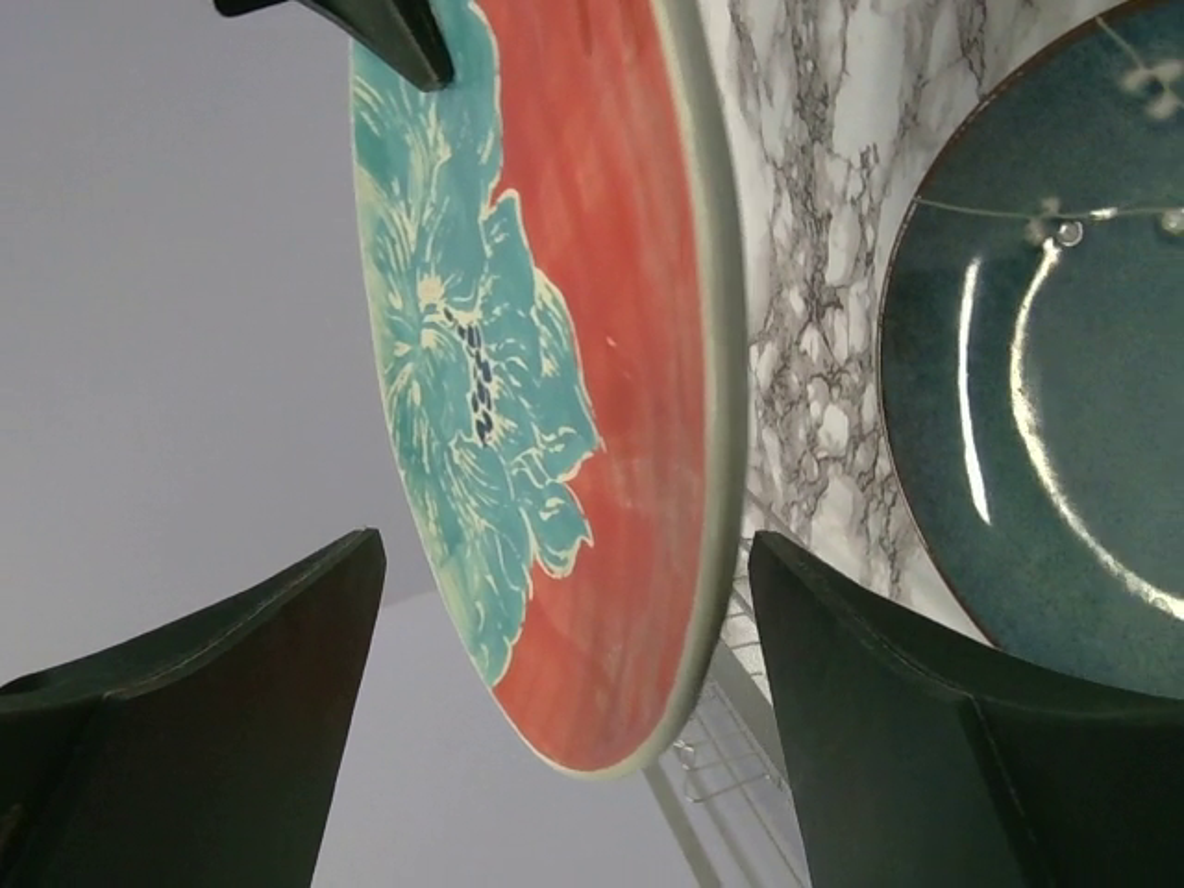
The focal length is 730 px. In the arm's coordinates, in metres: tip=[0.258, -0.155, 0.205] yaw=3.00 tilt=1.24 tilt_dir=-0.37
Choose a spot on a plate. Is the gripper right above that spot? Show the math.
Plate: at (548, 221)
Going straight down, the gripper lands at: (606, 534)
Offset right in the image ≈ -0.042 m
Offset up in the image ≈ 0.052 m
Image right, in the arm's axes = (cos(yaw), sin(yaw)) = (cos(3.00), sin(3.00)) = (-0.990, 0.141)
Image up, in the arm's axes = (-sin(yaw), cos(yaw)) = (-0.141, -0.990)
Move = offset right × image right + offset up × image up = -0.042 × (-0.990, 0.141) + 0.052 × (-0.141, -0.990) = (0.034, -0.057) m
Target = tip + move = (0.258, -0.155) + (0.034, -0.057) = (0.292, -0.212) m
Distance to move = √(0.034² + (-0.057)²) = 0.066 m
Lined up (within 0.02 m)? 0.066 ≥ 0.02, so no
